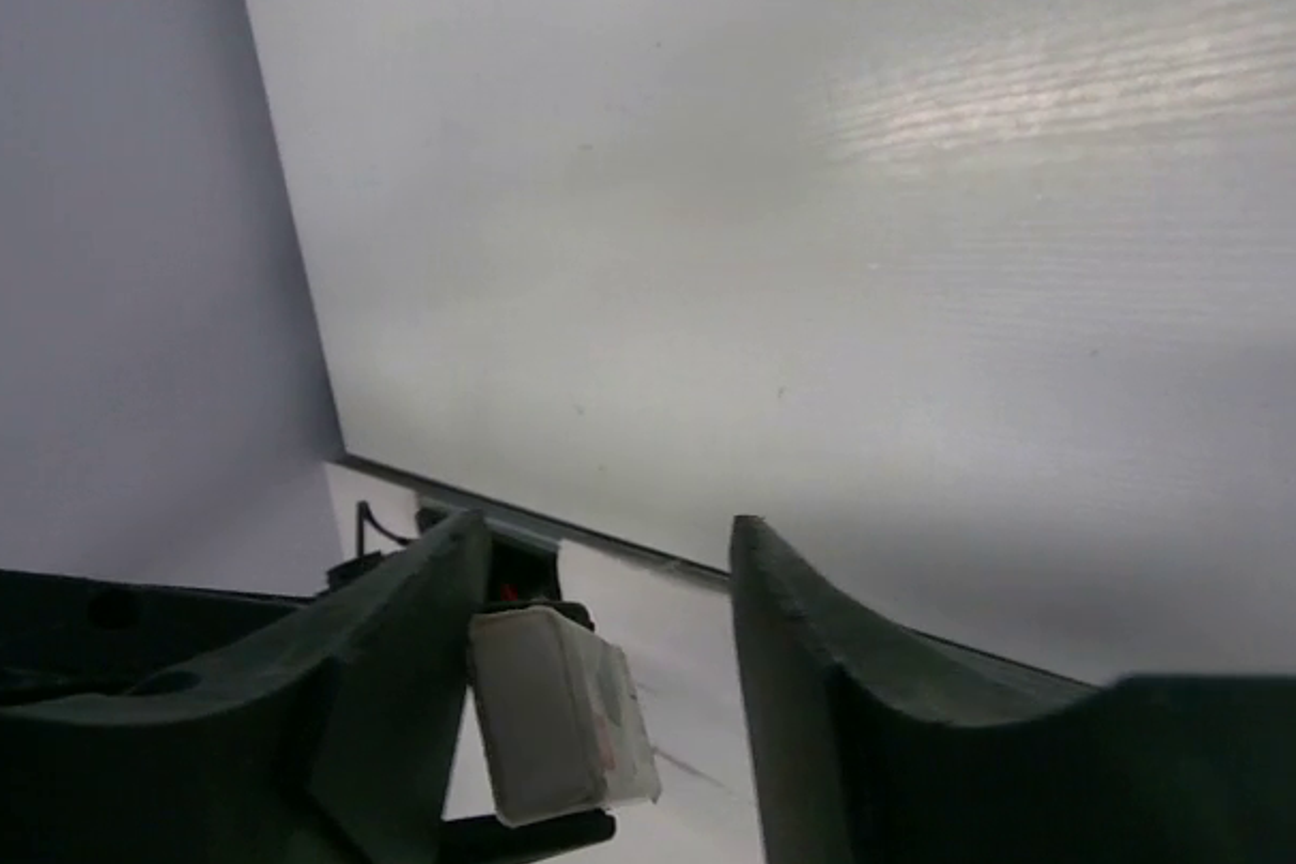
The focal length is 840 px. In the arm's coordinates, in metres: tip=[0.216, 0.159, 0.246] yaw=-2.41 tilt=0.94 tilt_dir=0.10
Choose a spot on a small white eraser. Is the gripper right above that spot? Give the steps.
Small white eraser: pixel (565, 741)
Going straight down, the gripper lands at: (1114, 318)
Error right in the picture ~ 0.017 m (measured in the arm's xy plane; from this camera angle, the point appears left of the landing spot)
Error up in the picture ~ -0.023 m
Picture right, in the arm's axes = (cos(yaw), sin(yaw)) = (cos(-2.41), sin(-2.41)) = (-0.744, -0.668)
Picture up, in the arm's axes = (-sin(yaw), cos(yaw)) = (0.668, -0.744)
Move = error right * picture right + error up * picture up = 0.017 * (-0.744, -0.668) + (-0.023) * (0.668, -0.744) = (-0.028, 0.006) m
Target = tip + move = (0.216, 0.159) + (-0.028, 0.006) = (0.188, 0.165) m
Distance to move = sqrt((-0.028)**2 + 0.006**2) = 0.029 m
Lined up (within 0.02 m)? 0.029 >= 0.02, so no
